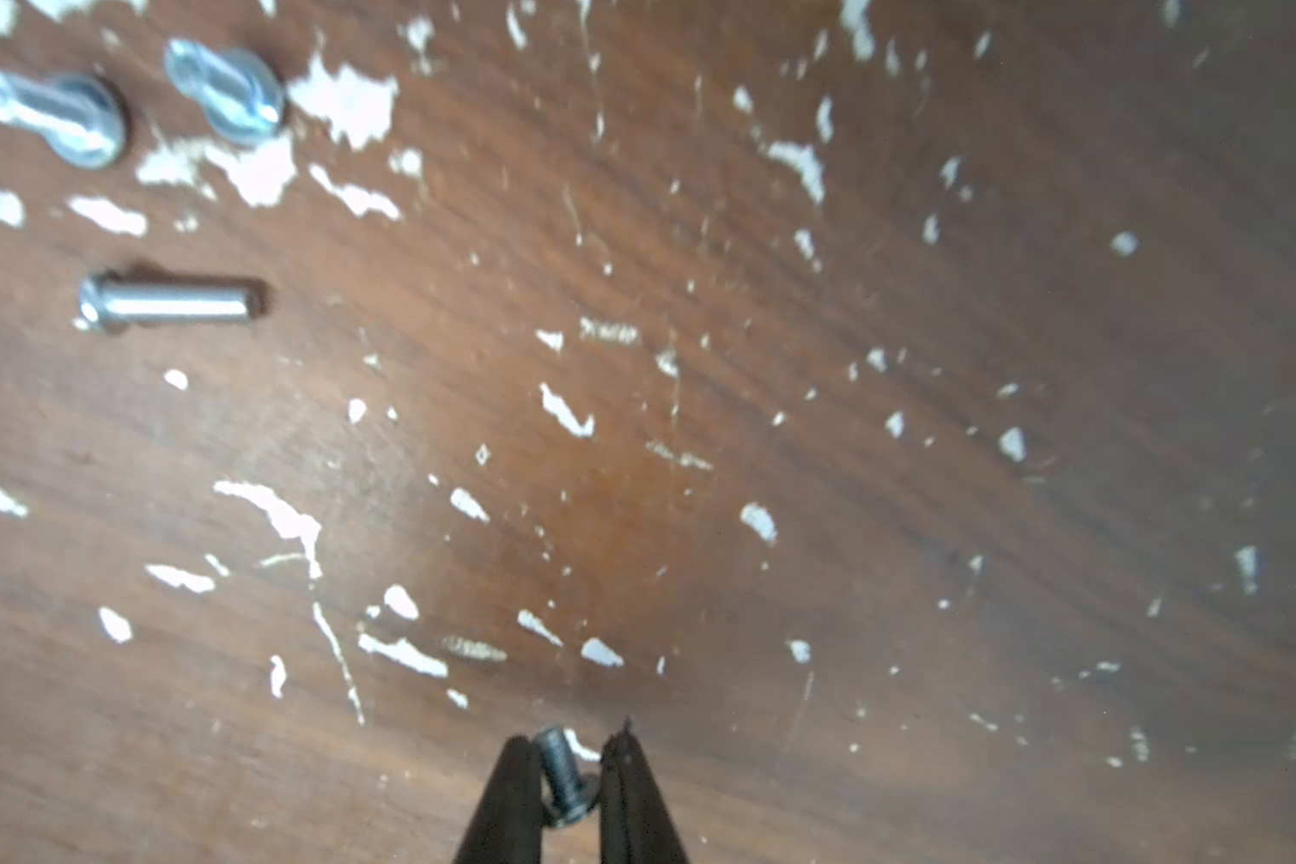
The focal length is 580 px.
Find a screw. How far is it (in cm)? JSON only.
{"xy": [225, 82], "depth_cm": 8.4}
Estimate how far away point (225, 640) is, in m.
0.109
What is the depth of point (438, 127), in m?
0.090
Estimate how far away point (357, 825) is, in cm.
12.0
